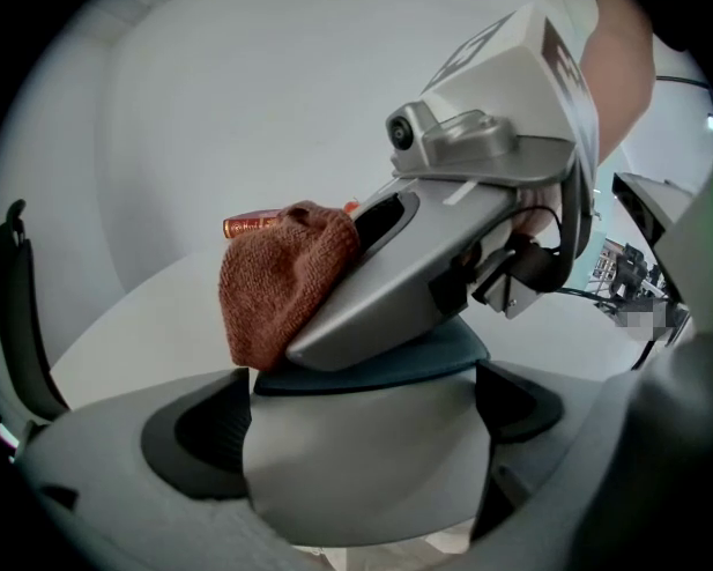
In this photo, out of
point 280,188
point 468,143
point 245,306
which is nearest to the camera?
point 468,143

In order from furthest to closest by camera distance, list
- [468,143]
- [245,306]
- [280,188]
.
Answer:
[280,188]
[245,306]
[468,143]

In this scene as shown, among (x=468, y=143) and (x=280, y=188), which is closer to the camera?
(x=468, y=143)

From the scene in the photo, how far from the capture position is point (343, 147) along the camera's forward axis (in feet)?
1.484

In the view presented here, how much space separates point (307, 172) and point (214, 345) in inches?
21.37

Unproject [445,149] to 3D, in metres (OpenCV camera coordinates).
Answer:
(0.046, -0.071, 0.071)

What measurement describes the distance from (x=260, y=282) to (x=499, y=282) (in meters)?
0.148

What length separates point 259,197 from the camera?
19.86 inches

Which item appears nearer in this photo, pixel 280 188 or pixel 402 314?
pixel 402 314

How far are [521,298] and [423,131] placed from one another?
131 mm

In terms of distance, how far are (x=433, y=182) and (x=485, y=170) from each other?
0.034m

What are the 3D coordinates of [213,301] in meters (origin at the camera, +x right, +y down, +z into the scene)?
(-0.169, 0.018, 0.173)

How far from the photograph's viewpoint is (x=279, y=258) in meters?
0.087

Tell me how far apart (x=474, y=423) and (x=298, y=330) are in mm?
118

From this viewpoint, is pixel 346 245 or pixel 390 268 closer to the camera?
pixel 390 268

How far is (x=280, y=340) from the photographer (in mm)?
85

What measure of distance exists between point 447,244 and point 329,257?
0.053 metres

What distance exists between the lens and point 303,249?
0.288 feet

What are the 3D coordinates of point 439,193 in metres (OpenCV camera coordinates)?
(0.039, -0.044, 0.073)

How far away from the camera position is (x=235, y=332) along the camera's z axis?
0.088m

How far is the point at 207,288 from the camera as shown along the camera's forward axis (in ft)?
0.642

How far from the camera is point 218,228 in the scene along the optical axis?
1.756 ft

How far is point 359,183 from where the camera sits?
50.6cm
